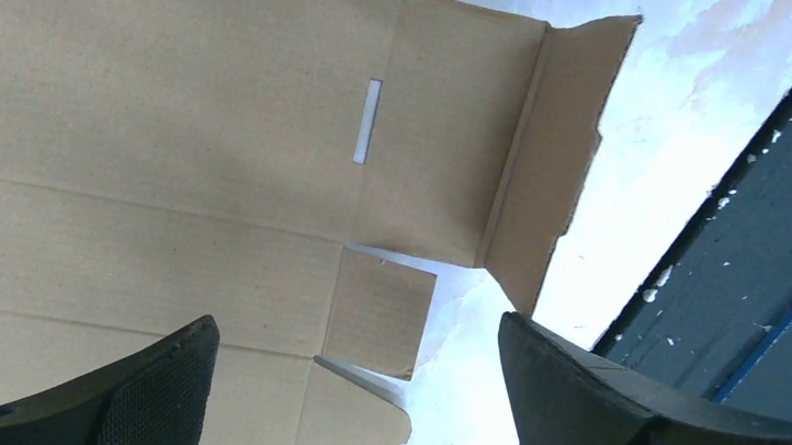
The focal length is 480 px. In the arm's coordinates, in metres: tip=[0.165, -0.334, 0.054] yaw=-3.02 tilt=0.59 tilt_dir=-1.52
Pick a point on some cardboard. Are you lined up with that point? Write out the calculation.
Cardboard: pixel (132, 192)
Spot straight below the gripper: (355, 281)
Offset right in the image ≈ -0.081 m
Offset up in the image ≈ 0.037 m
Image right, in the arm's axes = (cos(yaw), sin(yaw)) = (cos(-3.02), sin(-3.02)) = (-0.993, -0.121)
Image up, in the arm's axes = (-sin(yaw), cos(yaw)) = (0.121, -0.993)
Move = offset right · image right + offset up · image up = -0.081 · (-0.993, -0.121) + 0.037 · (0.121, -0.993) = (0.085, -0.027) m
Target = tip + move = (0.165, -0.334) + (0.085, -0.027) = (0.250, -0.361) m
Length of the move = √(0.085² + (-0.027)²) = 0.089 m
Lined up (within 0.02 m)? 0.089 ≥ 0.02, so no
